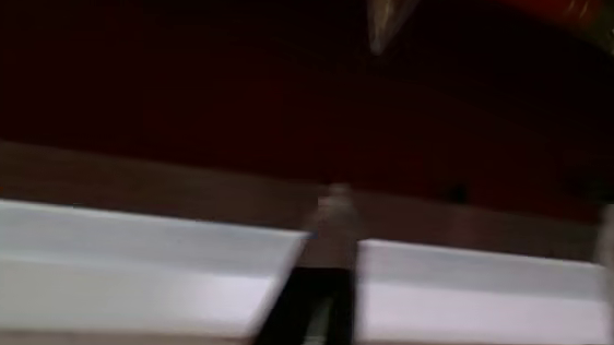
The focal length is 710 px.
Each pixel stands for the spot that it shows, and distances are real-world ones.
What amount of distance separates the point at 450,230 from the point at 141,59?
13.5 cm

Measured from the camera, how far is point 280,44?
320mm

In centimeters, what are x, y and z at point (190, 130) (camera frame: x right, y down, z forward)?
(-4.2, -1.5, 28.0)

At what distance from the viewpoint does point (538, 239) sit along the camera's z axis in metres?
0.27

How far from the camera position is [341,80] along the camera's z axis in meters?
0.32

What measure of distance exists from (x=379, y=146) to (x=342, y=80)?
0.04 m

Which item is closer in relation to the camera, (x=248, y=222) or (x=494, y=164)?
(x=248, y=222)

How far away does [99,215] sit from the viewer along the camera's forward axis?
214 mm

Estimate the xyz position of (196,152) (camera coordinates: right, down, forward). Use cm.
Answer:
(-4.0, -0.7, 27.4)

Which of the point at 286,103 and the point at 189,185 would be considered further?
the point at 286,103

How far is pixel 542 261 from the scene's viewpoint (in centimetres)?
27.0

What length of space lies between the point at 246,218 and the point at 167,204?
0.02 meters

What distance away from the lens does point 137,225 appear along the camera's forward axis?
220 millimetres

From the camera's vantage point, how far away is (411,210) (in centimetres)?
25.9

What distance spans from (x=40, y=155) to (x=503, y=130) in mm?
211

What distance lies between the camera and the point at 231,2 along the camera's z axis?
322 mm

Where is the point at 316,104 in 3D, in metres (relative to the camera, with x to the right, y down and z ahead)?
(0.005, -0.028, 0.309)

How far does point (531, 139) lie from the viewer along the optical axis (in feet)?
1.14

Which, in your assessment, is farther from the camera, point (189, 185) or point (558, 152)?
point (558, 152)

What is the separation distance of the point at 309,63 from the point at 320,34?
20 millimetres

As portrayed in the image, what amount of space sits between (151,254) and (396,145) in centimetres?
12.3
